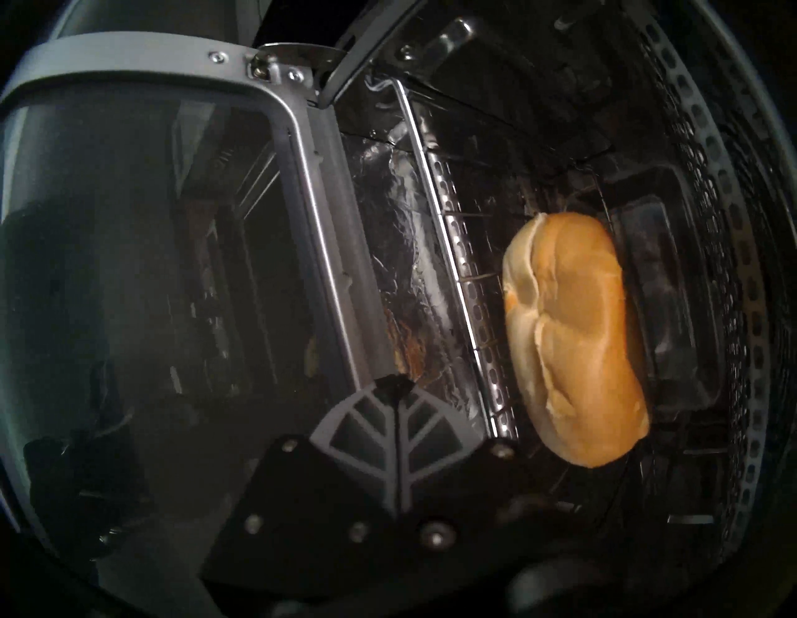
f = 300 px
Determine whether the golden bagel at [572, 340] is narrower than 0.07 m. Yes
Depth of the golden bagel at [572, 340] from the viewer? I'd estimate 89 mm.
